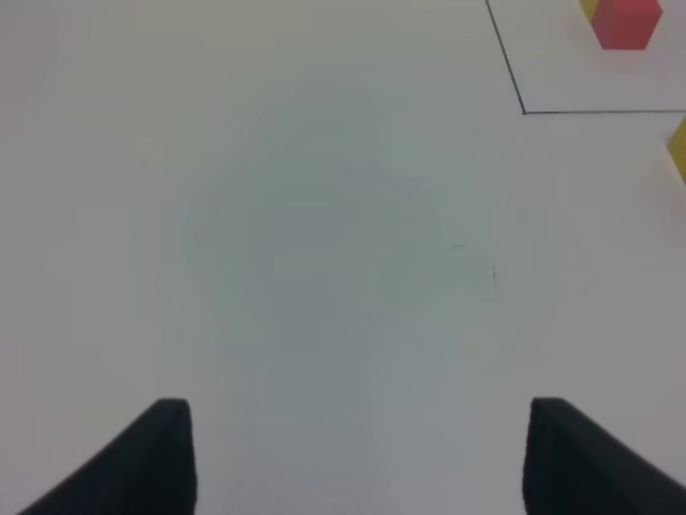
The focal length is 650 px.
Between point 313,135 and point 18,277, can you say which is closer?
point 18,277

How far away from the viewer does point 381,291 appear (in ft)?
1.344

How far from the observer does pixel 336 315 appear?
39.8 cm

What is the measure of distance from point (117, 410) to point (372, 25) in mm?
384

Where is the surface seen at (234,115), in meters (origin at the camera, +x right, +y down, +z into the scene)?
(-0.082, -0.106, 0.498)

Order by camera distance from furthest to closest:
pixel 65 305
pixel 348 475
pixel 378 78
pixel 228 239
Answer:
pixel 378 78 > pixel 228 239 > pixel 65 305 > pixel 348 475

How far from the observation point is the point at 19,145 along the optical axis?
472 mm

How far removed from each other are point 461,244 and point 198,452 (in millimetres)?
210

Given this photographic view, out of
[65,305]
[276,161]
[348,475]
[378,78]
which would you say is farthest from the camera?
[378,78]

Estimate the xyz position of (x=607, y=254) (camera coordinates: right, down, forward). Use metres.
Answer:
(0.175, 0.000, 0.432)

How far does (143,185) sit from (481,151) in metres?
0.245

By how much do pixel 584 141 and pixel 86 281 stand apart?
0.367 meters

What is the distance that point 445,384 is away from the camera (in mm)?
374

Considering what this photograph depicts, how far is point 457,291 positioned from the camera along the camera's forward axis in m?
0.412

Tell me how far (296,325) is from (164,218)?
12.2 cm

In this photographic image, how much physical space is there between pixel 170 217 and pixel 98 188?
58 mm

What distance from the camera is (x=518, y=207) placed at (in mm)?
454

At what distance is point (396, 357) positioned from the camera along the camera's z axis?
0.383 m

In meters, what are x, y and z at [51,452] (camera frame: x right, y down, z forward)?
(-0.151, 0.103, 0.344)

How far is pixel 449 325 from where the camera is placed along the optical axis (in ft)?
1.302

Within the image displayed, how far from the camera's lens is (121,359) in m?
0.376

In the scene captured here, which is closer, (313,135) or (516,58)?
(313,135)

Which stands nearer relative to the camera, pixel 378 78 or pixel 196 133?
pixel 196 133
